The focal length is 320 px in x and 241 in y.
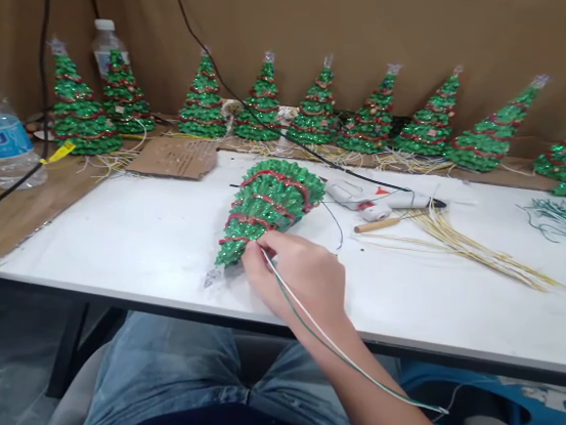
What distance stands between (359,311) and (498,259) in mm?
196

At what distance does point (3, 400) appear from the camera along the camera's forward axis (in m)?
0.717

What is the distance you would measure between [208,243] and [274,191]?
109 mm

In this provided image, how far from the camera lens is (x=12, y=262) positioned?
0.286 meters

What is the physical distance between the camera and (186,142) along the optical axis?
1.880ft

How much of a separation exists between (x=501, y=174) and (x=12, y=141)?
758 mm

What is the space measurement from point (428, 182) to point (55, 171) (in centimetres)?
56.5

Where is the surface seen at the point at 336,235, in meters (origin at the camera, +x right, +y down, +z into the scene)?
(0.061, 0.038, 0.392)

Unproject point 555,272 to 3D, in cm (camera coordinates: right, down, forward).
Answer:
(30.3, 9.1, 39.1)

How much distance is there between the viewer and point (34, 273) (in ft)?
0.929

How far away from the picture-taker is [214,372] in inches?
17.24

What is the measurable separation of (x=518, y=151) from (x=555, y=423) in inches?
26.44

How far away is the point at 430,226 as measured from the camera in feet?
1.439

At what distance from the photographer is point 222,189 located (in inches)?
18.11

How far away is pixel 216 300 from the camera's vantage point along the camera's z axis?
28.2 centimetres

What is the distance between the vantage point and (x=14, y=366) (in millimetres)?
802

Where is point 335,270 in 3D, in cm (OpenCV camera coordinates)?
(4.2, 6.5, 27.0)

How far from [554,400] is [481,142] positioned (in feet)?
1.703
